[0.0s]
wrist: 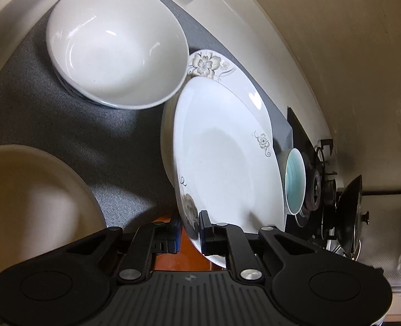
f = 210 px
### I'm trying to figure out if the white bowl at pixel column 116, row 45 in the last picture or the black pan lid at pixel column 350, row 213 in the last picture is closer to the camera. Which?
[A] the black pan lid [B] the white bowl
B

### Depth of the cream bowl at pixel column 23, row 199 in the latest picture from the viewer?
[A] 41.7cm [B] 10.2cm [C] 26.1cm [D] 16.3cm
B

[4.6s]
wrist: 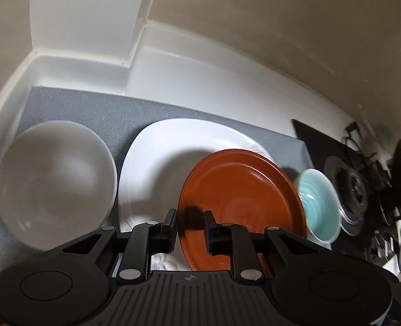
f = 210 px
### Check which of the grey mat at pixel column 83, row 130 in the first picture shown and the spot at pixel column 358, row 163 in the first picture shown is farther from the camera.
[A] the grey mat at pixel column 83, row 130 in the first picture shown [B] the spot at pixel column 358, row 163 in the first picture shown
B

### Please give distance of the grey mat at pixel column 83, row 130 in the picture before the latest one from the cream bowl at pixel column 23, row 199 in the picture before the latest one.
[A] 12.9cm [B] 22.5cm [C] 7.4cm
C

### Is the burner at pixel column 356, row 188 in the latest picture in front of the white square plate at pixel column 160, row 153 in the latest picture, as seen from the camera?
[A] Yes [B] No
B

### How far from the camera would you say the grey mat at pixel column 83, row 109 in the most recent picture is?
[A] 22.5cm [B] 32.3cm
A

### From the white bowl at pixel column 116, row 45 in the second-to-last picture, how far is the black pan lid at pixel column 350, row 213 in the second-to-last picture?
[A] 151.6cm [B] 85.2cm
B

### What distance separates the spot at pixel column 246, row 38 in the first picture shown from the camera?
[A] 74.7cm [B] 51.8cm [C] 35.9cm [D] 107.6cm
C

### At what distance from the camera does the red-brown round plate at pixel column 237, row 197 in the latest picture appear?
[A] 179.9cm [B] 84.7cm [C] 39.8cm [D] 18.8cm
D

